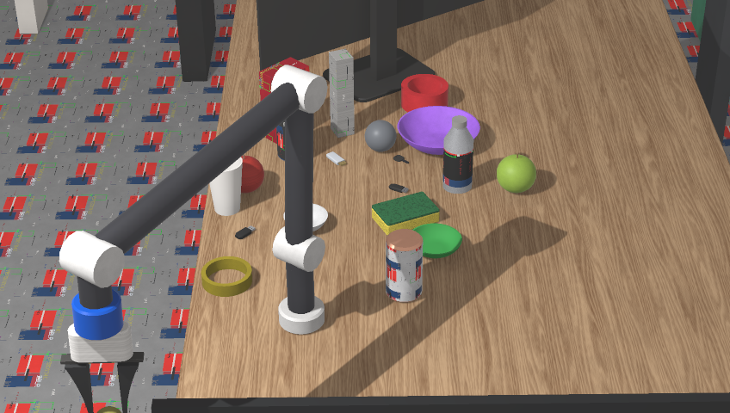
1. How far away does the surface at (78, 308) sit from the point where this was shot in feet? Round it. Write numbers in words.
Seven feet
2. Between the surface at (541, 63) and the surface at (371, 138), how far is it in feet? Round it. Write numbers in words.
Two feet
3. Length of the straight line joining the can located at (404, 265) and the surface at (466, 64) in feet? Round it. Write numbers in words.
Three feet
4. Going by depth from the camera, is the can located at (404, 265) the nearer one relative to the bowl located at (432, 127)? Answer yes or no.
Yes
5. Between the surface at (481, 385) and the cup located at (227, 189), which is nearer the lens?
The surface at (481, 385)
